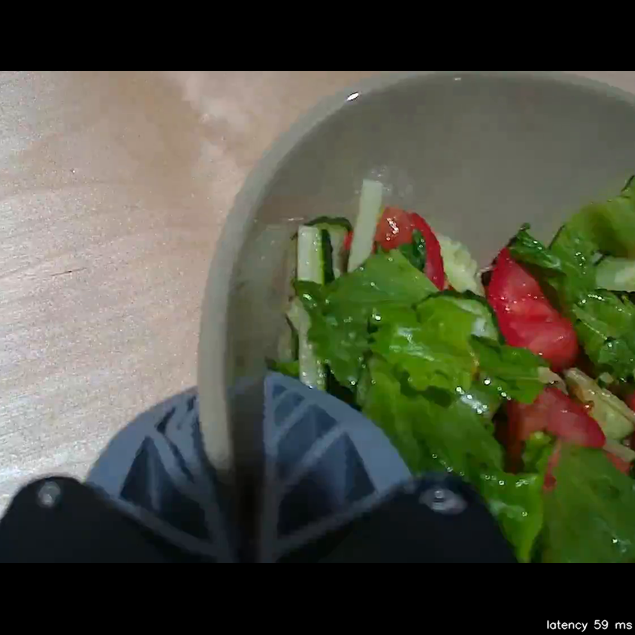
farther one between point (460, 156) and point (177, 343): point (177, 343)
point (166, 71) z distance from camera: 28 cm
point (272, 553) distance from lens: 7 cm
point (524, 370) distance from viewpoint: 15 cm
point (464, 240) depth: 19 cm
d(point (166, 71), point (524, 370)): 24 cm
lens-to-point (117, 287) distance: 20 cm
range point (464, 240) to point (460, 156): 3 cm
